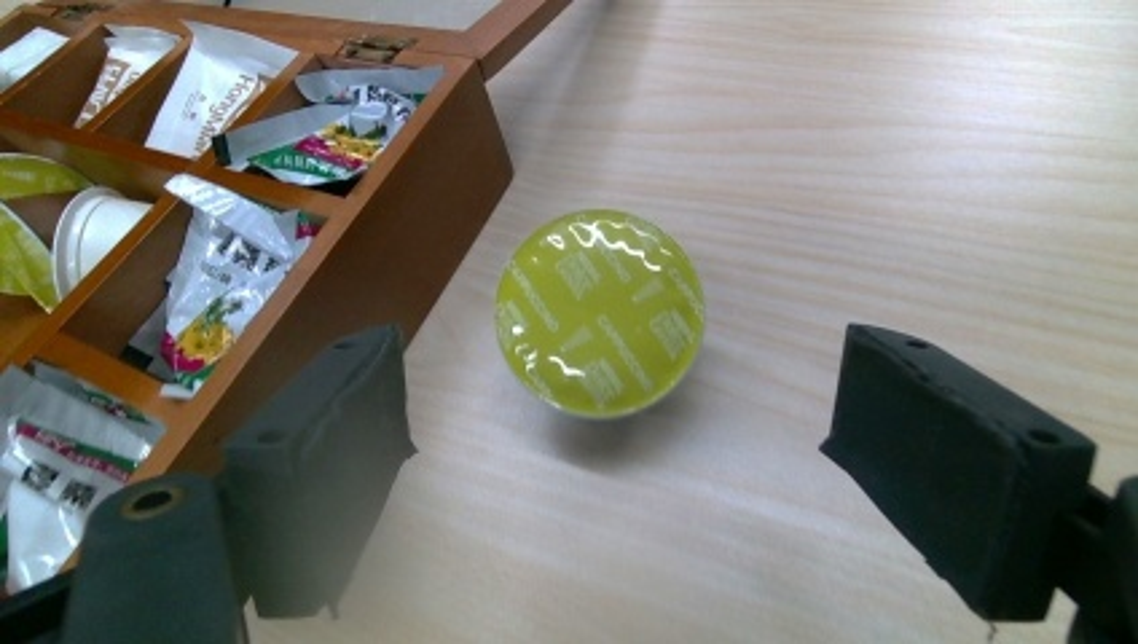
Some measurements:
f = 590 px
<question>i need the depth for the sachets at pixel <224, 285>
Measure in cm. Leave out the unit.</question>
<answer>17.1</answer>
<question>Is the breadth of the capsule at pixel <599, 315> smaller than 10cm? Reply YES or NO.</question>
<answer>YES</answer>
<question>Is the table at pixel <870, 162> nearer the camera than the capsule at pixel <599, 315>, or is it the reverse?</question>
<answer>capsule</answer>
